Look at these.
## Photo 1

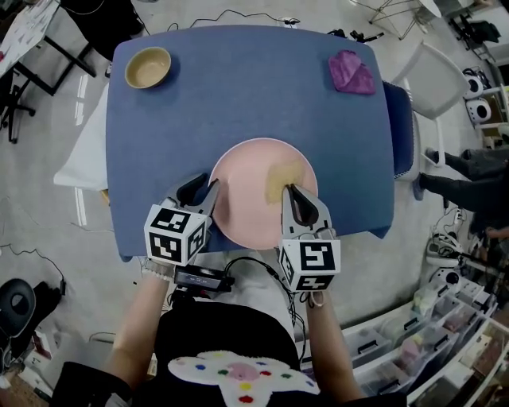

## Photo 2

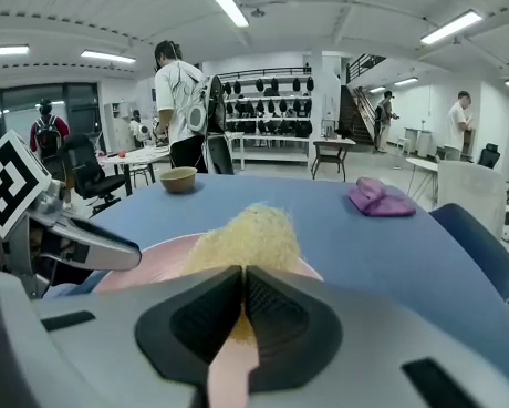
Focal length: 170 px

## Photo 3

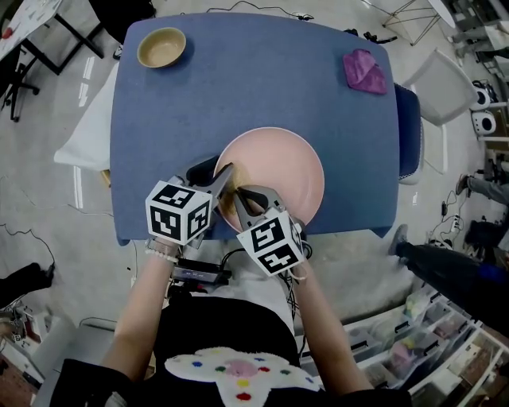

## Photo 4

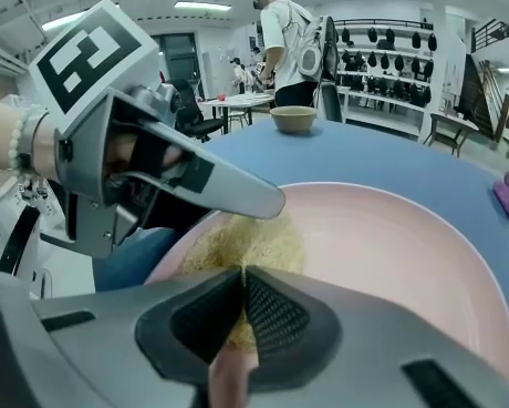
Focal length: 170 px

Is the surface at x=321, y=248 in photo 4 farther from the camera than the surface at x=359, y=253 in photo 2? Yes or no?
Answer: No
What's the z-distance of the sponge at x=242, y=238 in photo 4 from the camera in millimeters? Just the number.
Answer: 130
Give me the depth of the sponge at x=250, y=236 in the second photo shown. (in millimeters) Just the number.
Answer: 124
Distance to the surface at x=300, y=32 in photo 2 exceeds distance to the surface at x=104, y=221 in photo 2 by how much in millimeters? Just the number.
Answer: 1858
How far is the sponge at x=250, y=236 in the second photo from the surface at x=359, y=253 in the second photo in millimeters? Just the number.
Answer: 207
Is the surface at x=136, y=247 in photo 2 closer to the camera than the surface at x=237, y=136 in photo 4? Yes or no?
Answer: Yes
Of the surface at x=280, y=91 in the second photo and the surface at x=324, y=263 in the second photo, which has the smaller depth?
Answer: surface at x=324, y=263 in the second photo
